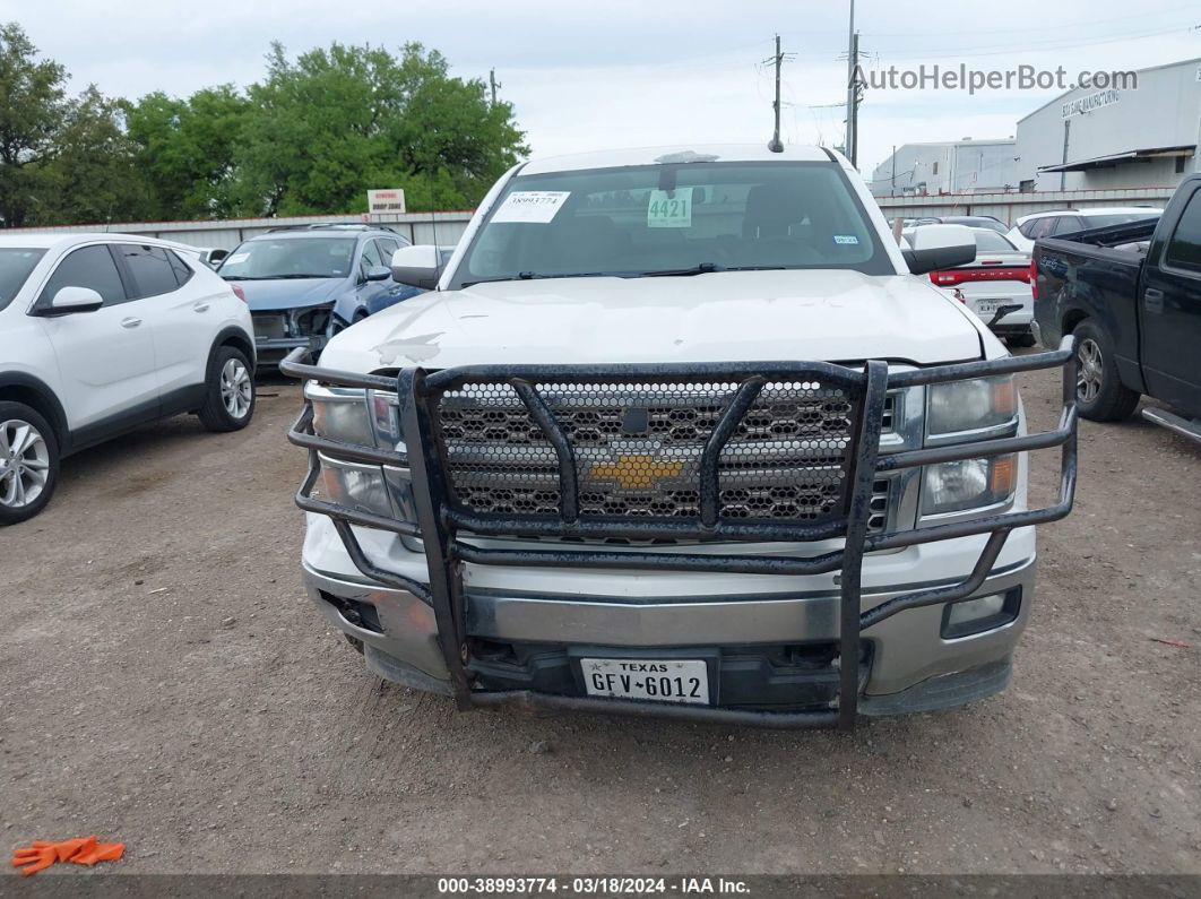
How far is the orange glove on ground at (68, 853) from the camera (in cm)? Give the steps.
Endpoints: (10, 862), (124, 844)
Actual size ≈ 32.0 cm
Size in pixels = sqrt((124 - 10)^2 + (862 - 844)^2) = 115 px
Focal length ≈ 950 px
Depth = focal length * actual size / size in pixels = 950 * 32.0 / 115 = 264.3 cm
